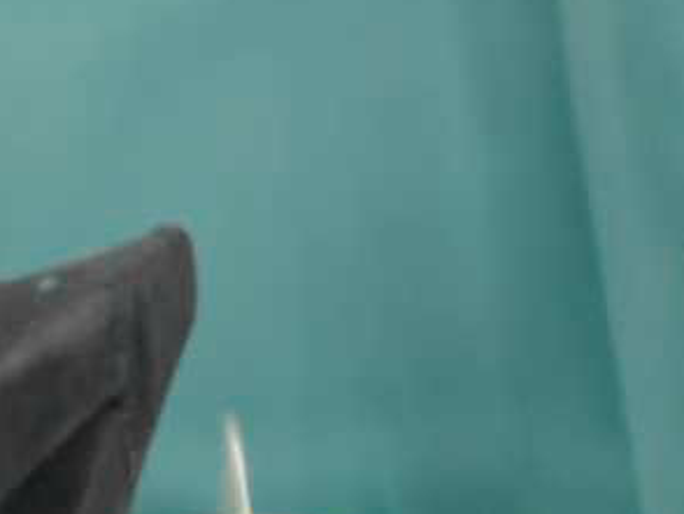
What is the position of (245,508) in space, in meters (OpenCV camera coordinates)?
(-0.025, 0.065, 0.389)

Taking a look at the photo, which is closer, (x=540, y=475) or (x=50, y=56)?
(x=540, y=475)

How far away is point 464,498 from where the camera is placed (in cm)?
38.6

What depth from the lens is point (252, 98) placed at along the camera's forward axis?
48.0 centimetres

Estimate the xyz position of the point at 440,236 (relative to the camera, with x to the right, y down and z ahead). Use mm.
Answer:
(30, -6, 442)

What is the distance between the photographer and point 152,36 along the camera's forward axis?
0.498 meters

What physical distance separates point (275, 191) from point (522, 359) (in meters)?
0.095

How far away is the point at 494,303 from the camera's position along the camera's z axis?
427mm

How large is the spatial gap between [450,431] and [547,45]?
15.4 centimetres

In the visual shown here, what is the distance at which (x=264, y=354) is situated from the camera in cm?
41.8

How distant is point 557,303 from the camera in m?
0.426

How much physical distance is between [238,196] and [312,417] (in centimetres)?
8.3

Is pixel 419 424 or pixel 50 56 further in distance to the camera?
pixel 50 56

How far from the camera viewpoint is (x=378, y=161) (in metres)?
0.462

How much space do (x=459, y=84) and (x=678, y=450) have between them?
5.84 inches

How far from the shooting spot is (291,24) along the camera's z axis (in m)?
0.500

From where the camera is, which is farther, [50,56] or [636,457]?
[50,56]

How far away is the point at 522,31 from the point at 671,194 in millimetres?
83

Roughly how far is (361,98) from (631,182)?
3.59 inches

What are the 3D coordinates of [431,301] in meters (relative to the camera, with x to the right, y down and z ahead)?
(0.026, 0.013, 0.428)

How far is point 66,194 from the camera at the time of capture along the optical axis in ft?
1.500
